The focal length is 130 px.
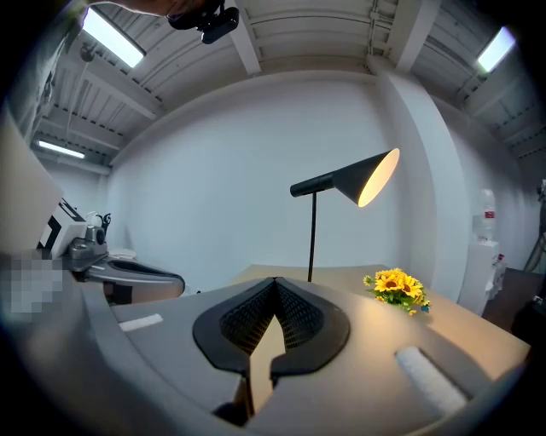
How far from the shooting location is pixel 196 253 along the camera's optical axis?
1070 mm

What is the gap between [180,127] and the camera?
120.7 cm

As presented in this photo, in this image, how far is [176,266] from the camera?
1.123 meters

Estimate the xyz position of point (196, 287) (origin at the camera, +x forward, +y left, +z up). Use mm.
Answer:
(1058, 763, -709)

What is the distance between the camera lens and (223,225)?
1.024 metres

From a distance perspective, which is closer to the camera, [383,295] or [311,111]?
[383,295]

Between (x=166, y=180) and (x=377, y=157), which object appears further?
(x=166, y=180)

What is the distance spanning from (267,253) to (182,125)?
1802mm

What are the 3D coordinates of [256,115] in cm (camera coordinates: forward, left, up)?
(101.2, 16.6, 93.3)

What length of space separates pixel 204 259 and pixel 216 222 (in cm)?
36.5

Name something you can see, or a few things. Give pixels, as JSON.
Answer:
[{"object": "shade", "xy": [375, 179]}]

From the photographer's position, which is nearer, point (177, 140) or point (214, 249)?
point (214, 249)

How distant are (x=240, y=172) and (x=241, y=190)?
156 millimetres

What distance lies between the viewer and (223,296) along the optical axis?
66 millimetres

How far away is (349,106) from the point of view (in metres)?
0.856

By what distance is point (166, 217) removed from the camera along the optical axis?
117.6cm

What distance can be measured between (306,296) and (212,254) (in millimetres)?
1156

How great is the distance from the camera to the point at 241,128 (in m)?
1.033
